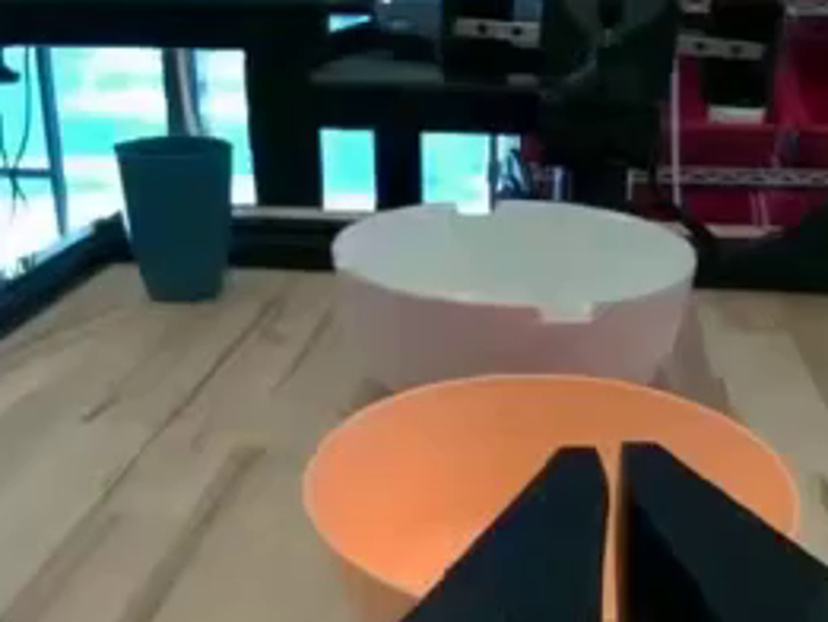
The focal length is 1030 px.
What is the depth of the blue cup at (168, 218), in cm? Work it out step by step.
Physical size ~ 6.7 cm
Edge pixels: (128, 218), (230, 218)
Apparent size = 230 - 128 = 102 px
Depth = focal length * physical size / apparent size = 1030 * 6.7 / 102 = 67.7 cm
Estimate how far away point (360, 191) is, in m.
1.143
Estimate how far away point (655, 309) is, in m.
0.405
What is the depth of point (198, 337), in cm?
65.8
